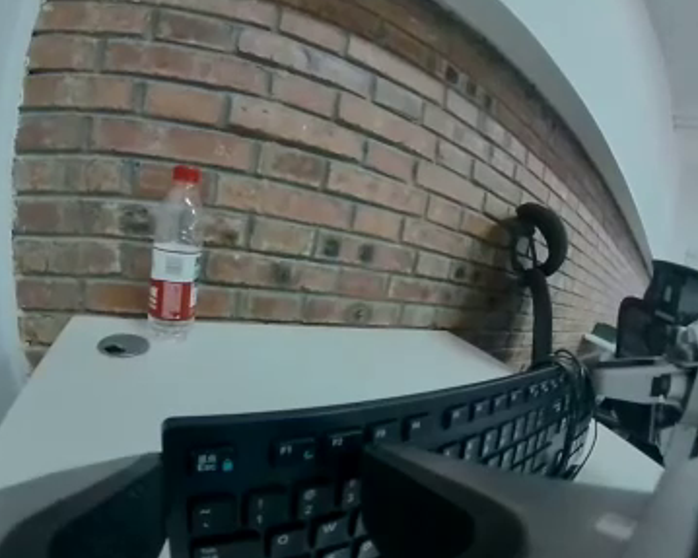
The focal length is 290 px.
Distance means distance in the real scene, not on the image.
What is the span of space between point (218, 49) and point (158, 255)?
31.3 centimetres

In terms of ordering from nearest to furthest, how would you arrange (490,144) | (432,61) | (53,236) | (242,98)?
(53,236), (242,98), (432,61), (490,144)

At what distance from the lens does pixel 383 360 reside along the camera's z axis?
464 mm

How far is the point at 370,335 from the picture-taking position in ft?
1.863

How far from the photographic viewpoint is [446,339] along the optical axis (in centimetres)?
67.5

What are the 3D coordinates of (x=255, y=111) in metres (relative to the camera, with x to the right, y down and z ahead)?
(-0.123, -0.250, 0.394)

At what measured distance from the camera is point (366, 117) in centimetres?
49.7

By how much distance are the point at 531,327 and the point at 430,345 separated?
67.7 centimetres

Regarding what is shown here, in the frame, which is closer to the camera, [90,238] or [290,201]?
[90,238]

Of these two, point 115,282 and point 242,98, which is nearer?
point 115,282

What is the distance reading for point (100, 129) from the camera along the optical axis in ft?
0.916

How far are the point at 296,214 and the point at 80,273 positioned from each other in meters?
0.342

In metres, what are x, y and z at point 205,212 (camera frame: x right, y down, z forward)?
(-0.201, -0.101, 0.386)

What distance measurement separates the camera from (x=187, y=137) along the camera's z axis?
349 millimetres

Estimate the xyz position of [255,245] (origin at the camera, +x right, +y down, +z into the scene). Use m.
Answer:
(-0.142, -0.054, 0.441)

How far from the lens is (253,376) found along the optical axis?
1.028 feet

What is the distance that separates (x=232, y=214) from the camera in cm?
40.9

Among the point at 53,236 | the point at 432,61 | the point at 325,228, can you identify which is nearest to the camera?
the point at 53,236

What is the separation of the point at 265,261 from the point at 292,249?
50mm

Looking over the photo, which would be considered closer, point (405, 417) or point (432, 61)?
point (405, 417)

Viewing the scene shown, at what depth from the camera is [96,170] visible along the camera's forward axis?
0.288 metres

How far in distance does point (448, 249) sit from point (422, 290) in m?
0.109

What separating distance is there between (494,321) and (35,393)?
1023 mm
